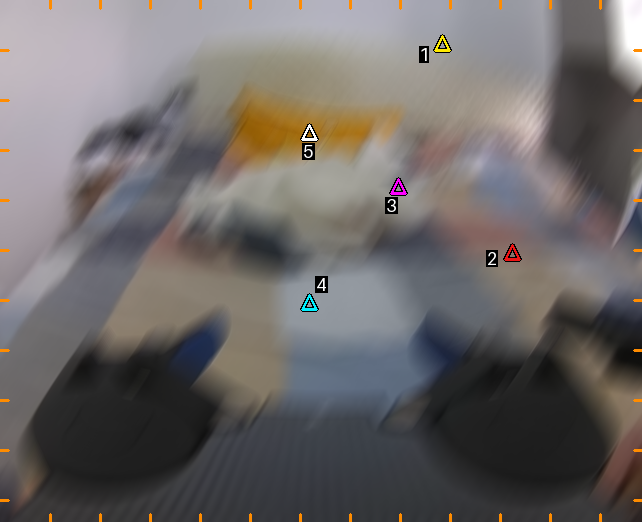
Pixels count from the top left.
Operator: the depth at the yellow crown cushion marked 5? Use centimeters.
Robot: In camera coordinates, the yellow crown cushion marked 5 has a depth of 109.5 cm.
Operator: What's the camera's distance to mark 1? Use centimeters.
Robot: In camera coordinates, mark 1 has a depth of 111.9 cm.
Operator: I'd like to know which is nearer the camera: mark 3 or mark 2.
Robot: Weighing mark 3 against mark 2 for camera distance, the nearer is mark 2.
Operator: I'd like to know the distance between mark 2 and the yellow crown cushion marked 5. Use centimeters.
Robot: The actual distance between mark 2 and the yellow crown cushion marked 5 is close to 84.5 cm.
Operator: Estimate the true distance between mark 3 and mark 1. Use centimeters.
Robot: Between mark 3 and mark 1, the distance is 104.0 cm.
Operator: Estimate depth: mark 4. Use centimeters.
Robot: From the viewpoint of this photo, mark 4 is 41.5 cm away.
